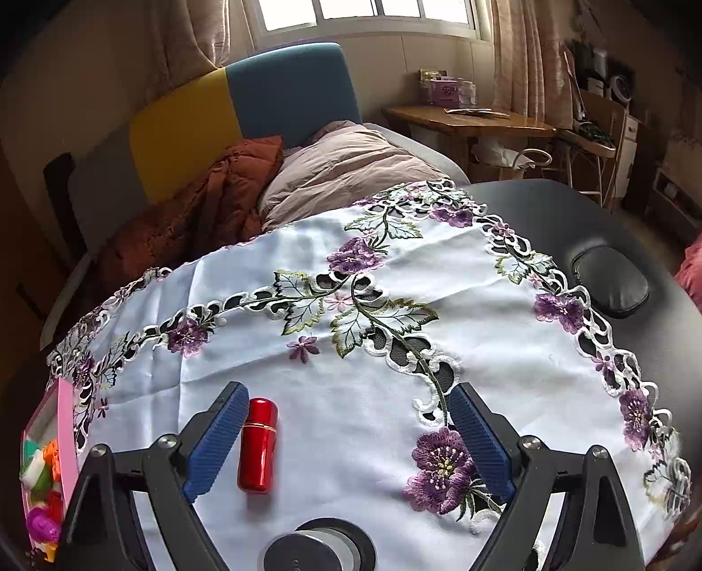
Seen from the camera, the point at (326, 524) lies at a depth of 12.1 cm.
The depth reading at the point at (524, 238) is 29.6 cm.
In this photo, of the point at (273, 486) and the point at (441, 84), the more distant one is the point at (441, 84).
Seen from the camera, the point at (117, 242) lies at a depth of 57.9 cm.
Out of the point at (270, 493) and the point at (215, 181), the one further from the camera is the point at (215, 181).
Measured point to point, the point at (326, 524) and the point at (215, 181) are 62.8 cm apart.
